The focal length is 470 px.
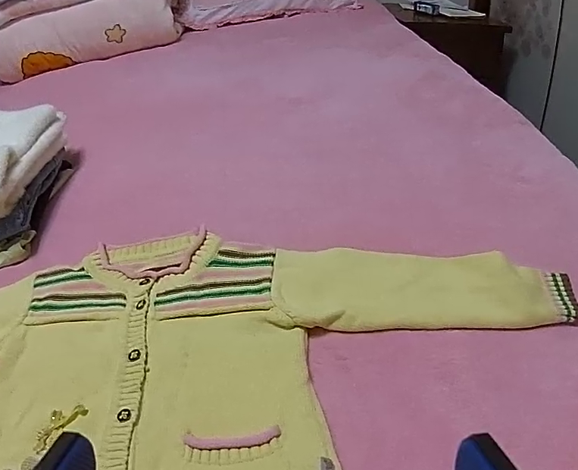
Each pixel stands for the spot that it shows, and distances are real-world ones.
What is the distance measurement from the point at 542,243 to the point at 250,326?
368 millimetres

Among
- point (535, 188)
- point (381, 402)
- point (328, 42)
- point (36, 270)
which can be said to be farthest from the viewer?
point (328, 42)

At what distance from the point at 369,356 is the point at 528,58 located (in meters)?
1.81

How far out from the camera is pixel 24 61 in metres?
1.24

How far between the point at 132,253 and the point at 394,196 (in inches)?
13.44

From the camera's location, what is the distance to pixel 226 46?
125.6 centimetres

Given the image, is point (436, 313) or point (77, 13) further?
point (77, 13)

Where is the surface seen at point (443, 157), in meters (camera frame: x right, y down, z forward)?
(0.236, -0.124, 0.683)

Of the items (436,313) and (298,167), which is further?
(298,167)

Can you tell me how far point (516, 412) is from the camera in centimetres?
33.7

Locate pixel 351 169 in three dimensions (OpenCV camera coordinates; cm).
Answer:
(9.0, -9.6, 66.3)

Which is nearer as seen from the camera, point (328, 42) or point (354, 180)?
point (354, 180)

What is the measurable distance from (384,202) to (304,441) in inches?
13.87

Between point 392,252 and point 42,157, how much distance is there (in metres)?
0.52

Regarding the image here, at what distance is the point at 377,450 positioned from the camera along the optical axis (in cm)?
32.3

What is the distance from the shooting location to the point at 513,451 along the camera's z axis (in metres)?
0.31

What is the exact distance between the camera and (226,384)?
379mm

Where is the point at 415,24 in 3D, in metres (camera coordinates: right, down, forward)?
(0.474, -0.807, 1.587)

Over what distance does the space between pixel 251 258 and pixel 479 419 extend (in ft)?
0.95

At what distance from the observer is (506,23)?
1.79 metres

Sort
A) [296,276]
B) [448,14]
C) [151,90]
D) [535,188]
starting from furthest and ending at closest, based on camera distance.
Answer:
[448,14] → [151,90] → [535,188] → [296,276]

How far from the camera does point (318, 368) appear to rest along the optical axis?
393 mm

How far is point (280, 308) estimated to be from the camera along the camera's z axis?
44.1 cm
